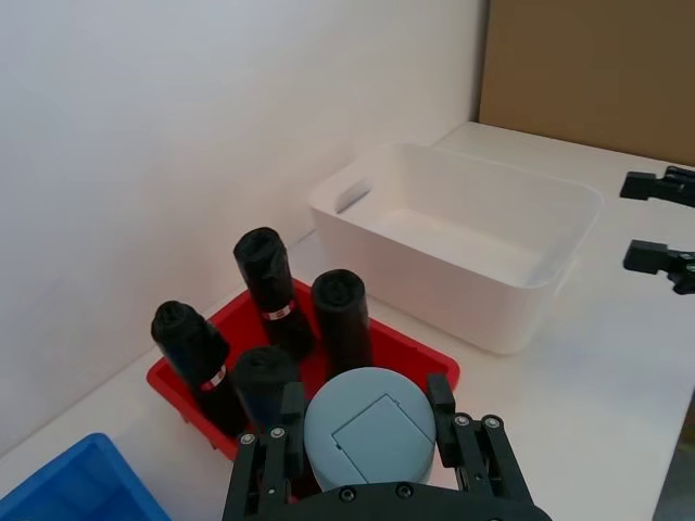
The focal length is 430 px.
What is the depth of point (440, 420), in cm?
16.0
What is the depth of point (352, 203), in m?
0.60
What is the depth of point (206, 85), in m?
0.45
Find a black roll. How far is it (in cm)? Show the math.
Location: (339, 295)
Opposite edges: (319, 325), (367, 317)
Size in the image = √((367 − 319)² + (325 − 317)²) = 49 px
True size ≈ 3.7 cm
Distance from the camera = focal length × true size ÷ size in the image = 430 × 3.7 ÷ 49 = 32.5 cm
